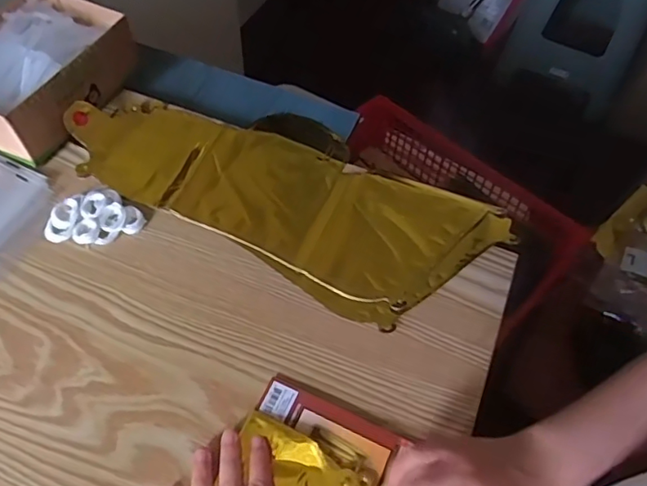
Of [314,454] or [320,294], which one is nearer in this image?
[314,454]

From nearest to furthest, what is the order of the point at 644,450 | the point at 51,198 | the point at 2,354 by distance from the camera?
1. the point at 644,450
2. the point at 2,354
3. the point at 51,198

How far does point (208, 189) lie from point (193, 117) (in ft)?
0.358

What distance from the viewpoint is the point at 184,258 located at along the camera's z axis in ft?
1.680

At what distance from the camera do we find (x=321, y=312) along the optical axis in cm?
48.5

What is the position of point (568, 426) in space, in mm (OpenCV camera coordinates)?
(179, 134, 398)

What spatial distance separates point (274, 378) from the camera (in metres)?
0.446

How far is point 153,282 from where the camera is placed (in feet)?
1.630

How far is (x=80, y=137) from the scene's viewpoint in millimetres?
567

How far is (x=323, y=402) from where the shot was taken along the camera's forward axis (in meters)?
0.438

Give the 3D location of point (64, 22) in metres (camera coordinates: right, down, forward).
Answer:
(-0.283, -0.241, 0.597)

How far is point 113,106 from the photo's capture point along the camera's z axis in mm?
614

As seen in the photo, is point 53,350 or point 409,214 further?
point 409,214

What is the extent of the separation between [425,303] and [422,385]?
0.077 m

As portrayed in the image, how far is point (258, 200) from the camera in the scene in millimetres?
547

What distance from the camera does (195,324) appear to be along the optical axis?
47.5 centimetres

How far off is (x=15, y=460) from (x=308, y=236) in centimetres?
29.9

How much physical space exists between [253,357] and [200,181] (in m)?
0.195

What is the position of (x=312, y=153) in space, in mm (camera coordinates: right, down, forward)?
(-12, -98, 596)

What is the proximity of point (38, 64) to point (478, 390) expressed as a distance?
518mm

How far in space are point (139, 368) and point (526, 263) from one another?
1.846 feet

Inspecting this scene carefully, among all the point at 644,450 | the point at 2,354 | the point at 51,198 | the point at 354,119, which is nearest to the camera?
the point at 644,450

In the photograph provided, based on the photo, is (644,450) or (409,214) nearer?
(644,450)
